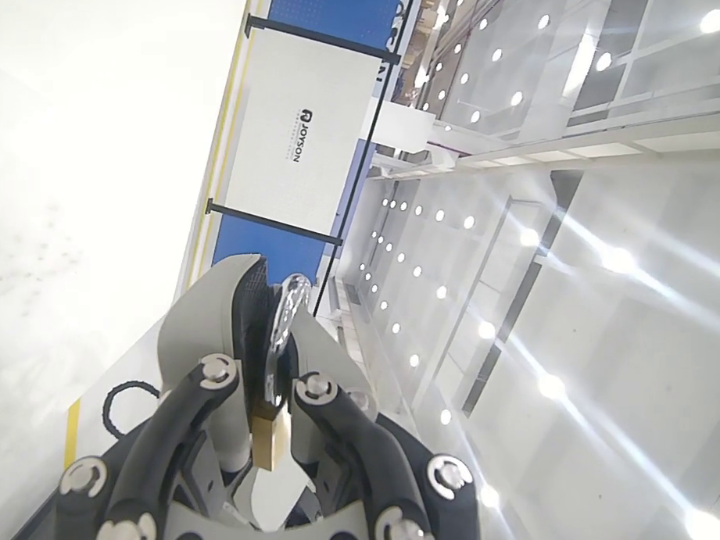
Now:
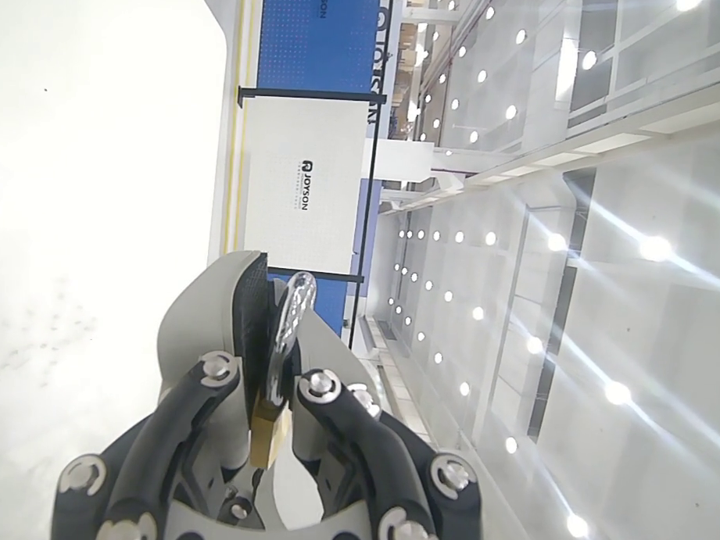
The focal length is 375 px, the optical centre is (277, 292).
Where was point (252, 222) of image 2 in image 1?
[240, 164]
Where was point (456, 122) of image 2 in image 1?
[461, 97]
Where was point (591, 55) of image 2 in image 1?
[607, 56]
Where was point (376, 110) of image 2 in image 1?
[386, 69]
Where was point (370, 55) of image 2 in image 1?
[393, 8]
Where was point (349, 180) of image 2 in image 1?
[345, 139]
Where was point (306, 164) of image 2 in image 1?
[306, 113]
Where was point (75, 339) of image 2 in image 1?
[60, 271]
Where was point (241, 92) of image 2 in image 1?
[250, 21]
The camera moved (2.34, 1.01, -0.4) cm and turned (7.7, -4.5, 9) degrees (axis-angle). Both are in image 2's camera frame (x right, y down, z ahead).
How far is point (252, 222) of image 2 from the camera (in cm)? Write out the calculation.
Same point in image 1: (240, 164)
Lens distortion: small
Without the rotation = (240, 164) rotated by (-7.7, 4.5, -9) degrees = (255, 223)
Parallax in x = 255 − 252 = 3 px, too small to triangulate
Depth ≈ 328.1 cm
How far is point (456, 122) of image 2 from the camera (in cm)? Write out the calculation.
Same point in image 1: (461, 97)
Lens distortion: small
Without the rotation = (461, 97) rotated by (-7.7, 4.5, -9) degrees = (457, 124)
Parallax in y = 124 − 122 = 2 px, too small to triangulate
Depth ≈ 806.8 cm
